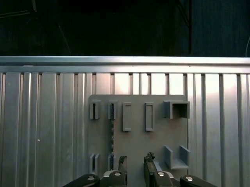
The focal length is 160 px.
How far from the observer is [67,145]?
12.93 inches

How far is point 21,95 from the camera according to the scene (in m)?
0.332

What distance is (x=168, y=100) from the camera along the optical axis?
32.9 centimetres

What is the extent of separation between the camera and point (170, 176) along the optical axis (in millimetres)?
116

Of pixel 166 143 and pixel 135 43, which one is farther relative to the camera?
pixel 135 43

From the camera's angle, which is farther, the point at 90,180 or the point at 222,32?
the point at 222,32

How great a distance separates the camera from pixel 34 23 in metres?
1.143

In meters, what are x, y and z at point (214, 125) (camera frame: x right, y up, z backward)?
(0.196, -0.066, -0.334)

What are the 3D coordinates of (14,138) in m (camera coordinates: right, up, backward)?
(-0.235, -0.091, -0.328)

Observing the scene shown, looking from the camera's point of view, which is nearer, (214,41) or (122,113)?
(122,113)

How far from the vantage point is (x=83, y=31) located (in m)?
1.140

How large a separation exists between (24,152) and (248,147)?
482 mm

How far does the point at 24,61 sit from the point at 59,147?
7.97 inches

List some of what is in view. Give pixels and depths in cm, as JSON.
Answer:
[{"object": "ram", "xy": [112, 134], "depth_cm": 32.2}, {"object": "grey plate", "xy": [137, 144], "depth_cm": 32.5}, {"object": "straight rail", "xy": [125, 60], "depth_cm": 33.8}]

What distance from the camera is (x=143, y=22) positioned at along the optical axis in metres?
1.148

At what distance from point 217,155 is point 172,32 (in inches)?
40.14

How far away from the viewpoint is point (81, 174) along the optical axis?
0.326 metres

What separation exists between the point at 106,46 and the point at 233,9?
100.4 cm
